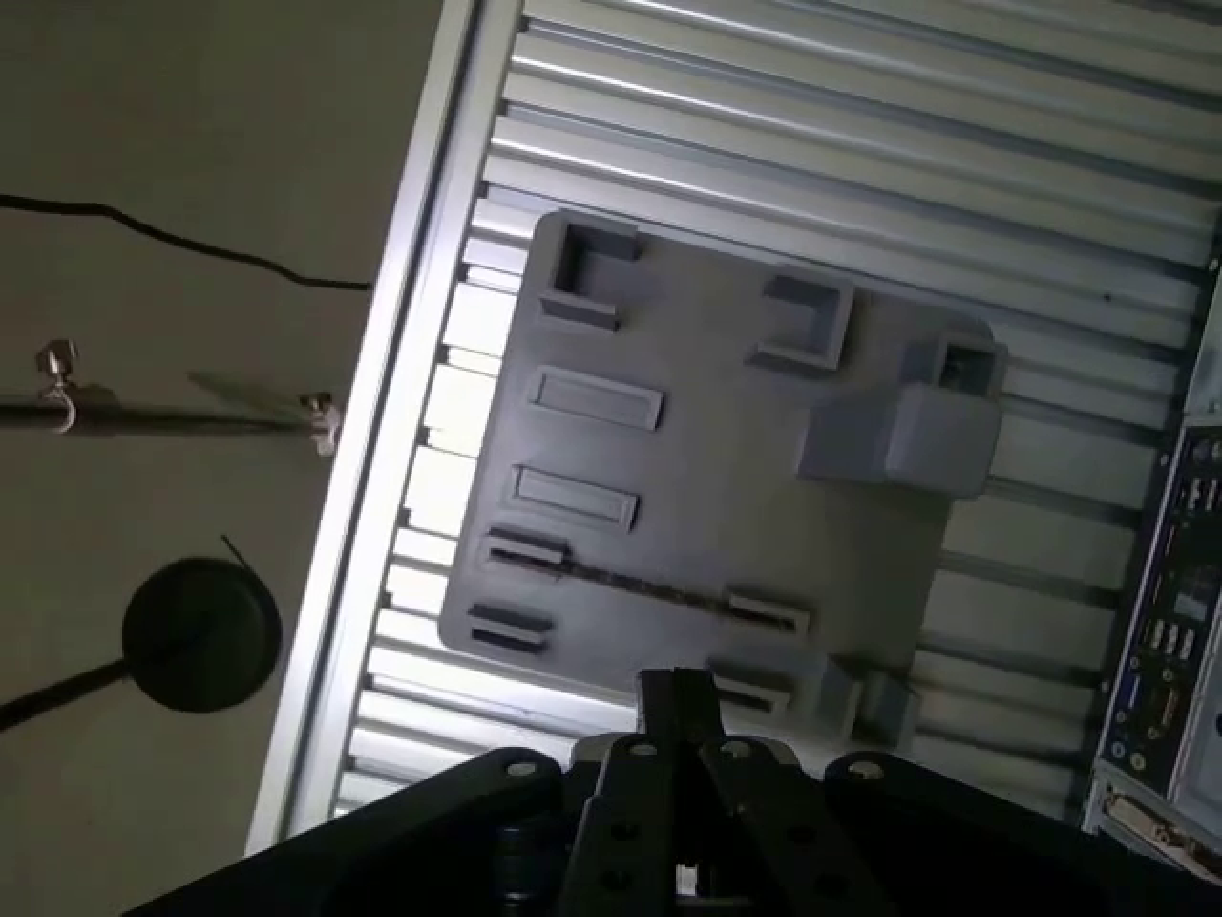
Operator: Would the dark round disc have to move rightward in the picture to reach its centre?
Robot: yes
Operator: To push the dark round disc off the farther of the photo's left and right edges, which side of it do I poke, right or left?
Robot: left
